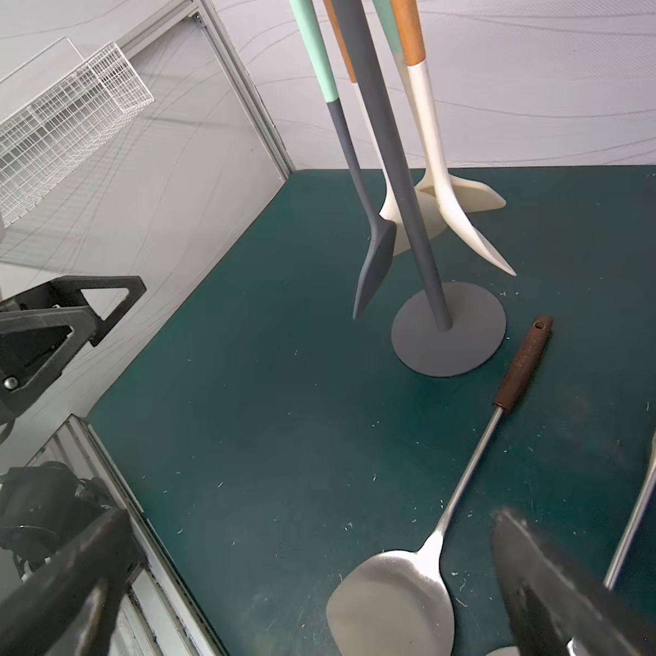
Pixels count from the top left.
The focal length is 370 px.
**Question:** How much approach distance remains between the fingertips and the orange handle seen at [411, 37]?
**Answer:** 254 mm

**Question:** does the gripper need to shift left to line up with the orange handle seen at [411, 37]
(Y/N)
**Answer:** N

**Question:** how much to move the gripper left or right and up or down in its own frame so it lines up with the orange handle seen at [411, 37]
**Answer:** 72 mm to the right; 139 mm up

